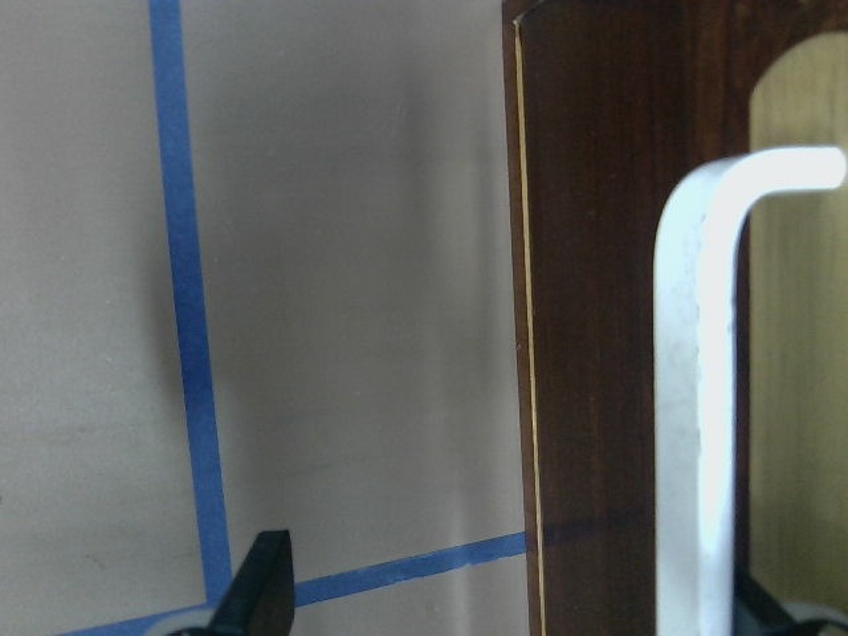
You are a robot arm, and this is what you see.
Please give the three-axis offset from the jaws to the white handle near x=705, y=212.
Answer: right by 43 millimetres, up by 83 millimetres, back by 29 millimetres
